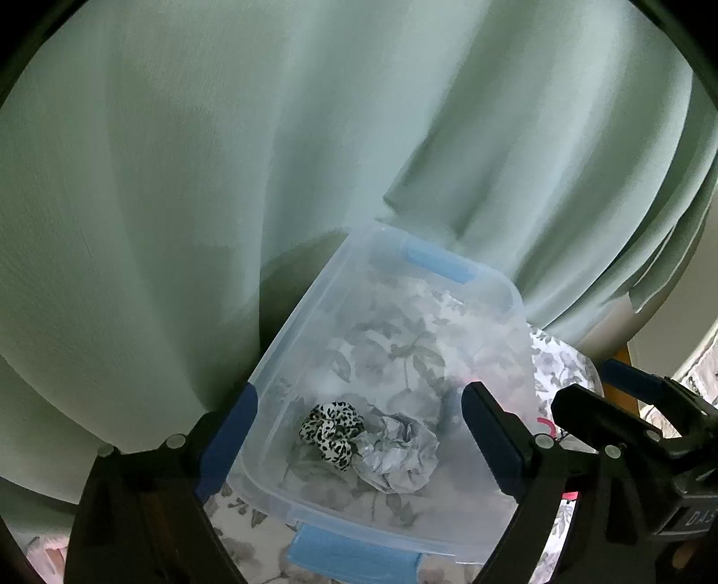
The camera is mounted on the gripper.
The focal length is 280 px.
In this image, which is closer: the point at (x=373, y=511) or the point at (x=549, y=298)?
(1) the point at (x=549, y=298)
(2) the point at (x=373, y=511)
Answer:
2
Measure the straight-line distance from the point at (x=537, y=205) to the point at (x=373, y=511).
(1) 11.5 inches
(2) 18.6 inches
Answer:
2
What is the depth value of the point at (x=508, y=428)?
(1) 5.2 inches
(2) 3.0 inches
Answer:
2
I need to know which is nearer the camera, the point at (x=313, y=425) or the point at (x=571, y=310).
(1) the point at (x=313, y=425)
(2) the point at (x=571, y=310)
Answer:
1
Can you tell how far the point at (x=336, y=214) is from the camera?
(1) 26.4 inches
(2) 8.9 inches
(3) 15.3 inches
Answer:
3
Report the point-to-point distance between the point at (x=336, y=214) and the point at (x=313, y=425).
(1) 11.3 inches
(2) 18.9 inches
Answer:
1
